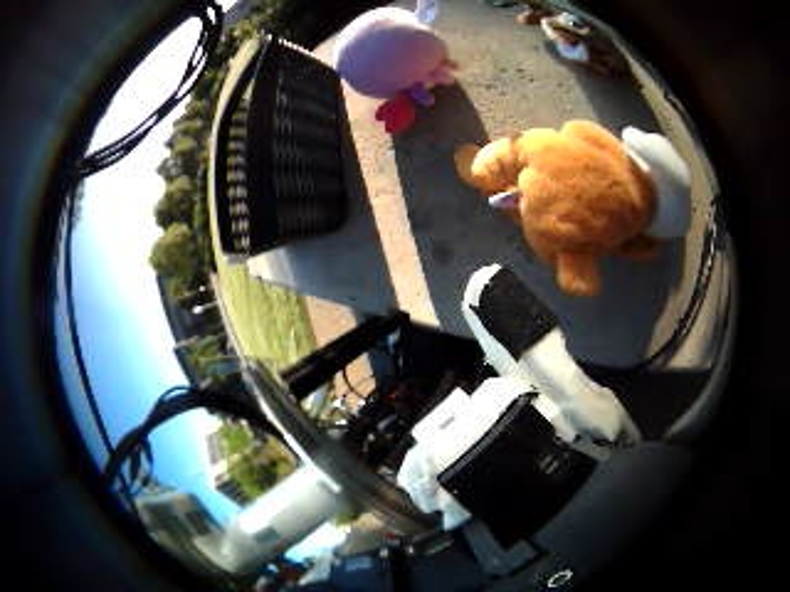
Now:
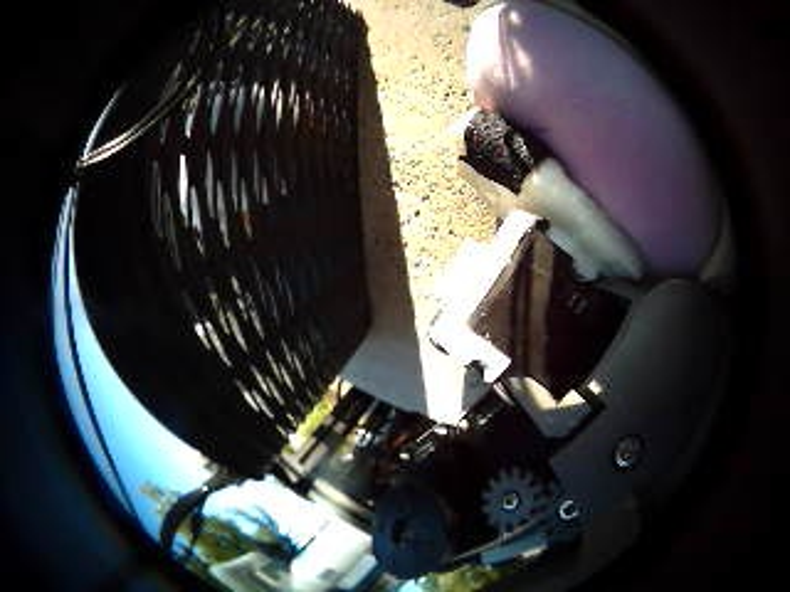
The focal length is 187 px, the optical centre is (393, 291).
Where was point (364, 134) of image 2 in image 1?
[340, 118]
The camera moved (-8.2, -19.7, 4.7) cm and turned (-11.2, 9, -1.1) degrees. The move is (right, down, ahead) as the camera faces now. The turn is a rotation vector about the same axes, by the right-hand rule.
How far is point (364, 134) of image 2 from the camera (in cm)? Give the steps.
In image 1: (340, 118)
Lens distortion: too large to triangulate
Depth by eye ~ 9.1 cm
